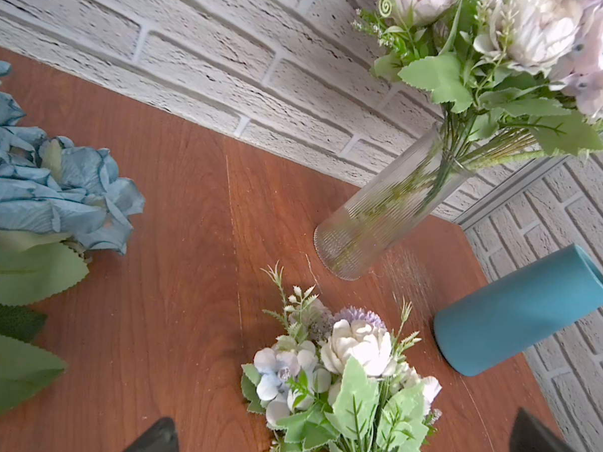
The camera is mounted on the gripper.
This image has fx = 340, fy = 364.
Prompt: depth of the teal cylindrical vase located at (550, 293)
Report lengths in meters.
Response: 0.405

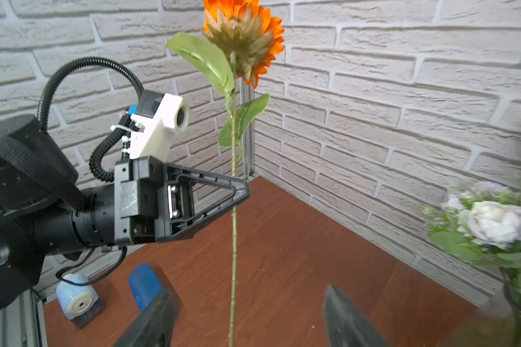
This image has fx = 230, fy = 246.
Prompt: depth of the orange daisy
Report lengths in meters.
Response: 0.225

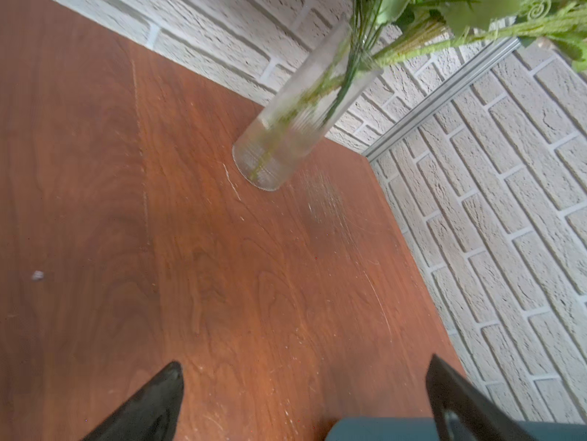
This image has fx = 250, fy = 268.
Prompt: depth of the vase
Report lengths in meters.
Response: 0.278

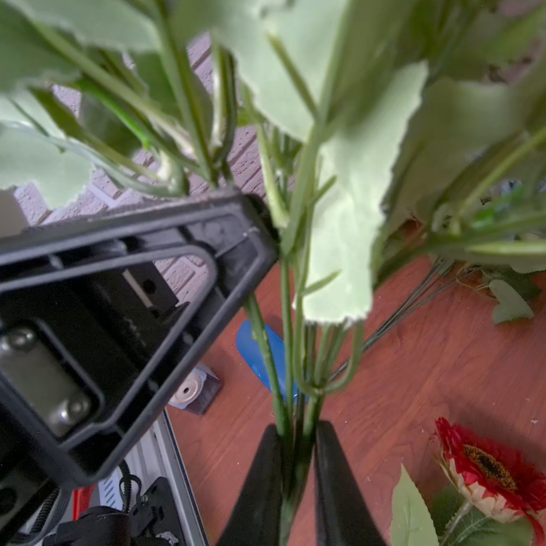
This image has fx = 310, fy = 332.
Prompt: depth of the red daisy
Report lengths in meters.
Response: 0.239

